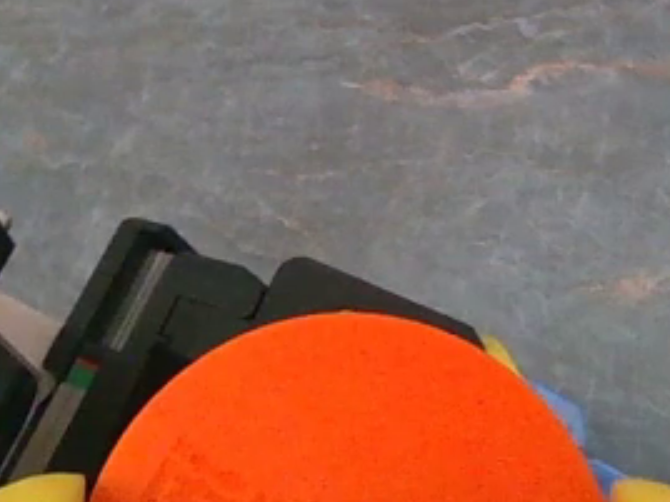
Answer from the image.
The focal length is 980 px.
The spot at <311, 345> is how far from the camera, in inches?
3.6in.
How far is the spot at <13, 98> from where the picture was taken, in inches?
24.8in.
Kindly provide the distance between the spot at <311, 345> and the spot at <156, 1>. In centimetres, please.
53.4cm.
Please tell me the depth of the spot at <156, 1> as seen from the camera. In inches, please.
23.2in.
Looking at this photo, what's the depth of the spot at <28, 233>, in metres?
0.595m.
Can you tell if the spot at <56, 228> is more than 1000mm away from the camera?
No.
